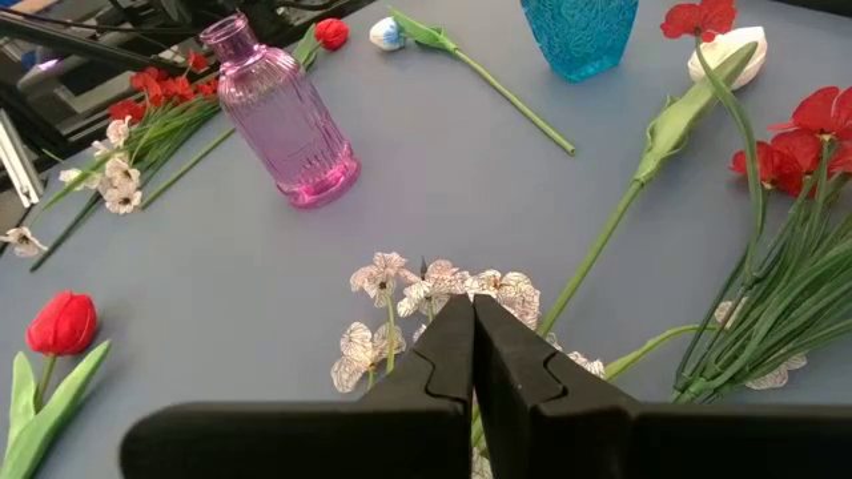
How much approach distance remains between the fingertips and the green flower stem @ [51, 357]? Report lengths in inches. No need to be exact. 6 in
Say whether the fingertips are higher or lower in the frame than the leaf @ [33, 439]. higher
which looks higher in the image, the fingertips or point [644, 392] the fingertips
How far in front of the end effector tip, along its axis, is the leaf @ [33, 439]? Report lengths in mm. 92 mm
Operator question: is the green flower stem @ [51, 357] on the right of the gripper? no
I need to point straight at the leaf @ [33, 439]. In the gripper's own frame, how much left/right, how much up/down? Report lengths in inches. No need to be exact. left: 9 in / down: 5 in
